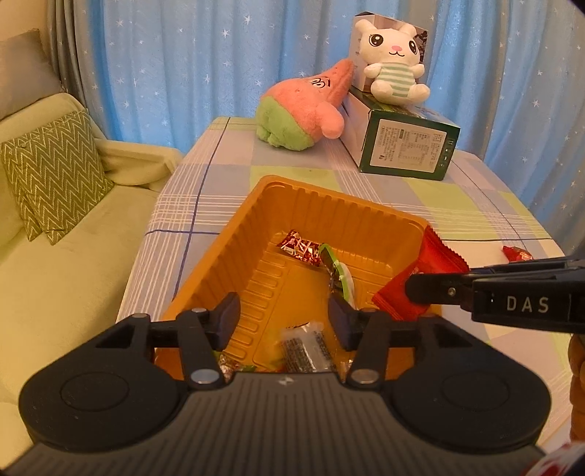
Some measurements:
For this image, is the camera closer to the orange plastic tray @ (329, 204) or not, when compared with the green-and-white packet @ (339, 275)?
Nope.
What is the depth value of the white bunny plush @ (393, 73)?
~40.2 cm.
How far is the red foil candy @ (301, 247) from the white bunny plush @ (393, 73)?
~36.0 cm.
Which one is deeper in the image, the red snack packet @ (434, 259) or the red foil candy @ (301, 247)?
The red foil candy.
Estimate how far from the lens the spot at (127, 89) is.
~88.5 cm.
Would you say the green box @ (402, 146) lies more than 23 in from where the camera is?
Nope.
